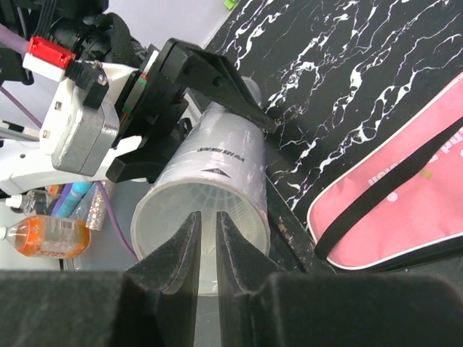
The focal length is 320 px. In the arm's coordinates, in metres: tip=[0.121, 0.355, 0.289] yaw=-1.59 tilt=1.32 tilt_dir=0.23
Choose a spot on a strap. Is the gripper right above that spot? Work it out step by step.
Strap: pixel (413, 164)
Spot straight below the gripper: (378, 260)
Error right in the image: about 0.050 m
Error up in the image: about 0.093 m
Image right, in the arm's axes = (cos(yaw), sin(yaw)) = (cos(-1.59), sin(-1.59)) = (-0.019, -1.000)
Image up, in the arm's axes = (-sin(yaw), cos(yaw)) = (1.000, -0.019)
Move = error right * image right + error up * image up = 0.050 * (-0.019, -1.000) + 0.093 * (1.000, -0.019) = (0.092, -0.052) m
Goal = tip + move = (0.121, 0.355) + (0.092, -0.052) = (0.213, 0.303) m
Distance to move = sqrt(0.092^2 + (-0.052)^2) = 0.106 m
Lined up (within 0.02 m)? 0.106 >= 0.02, so no
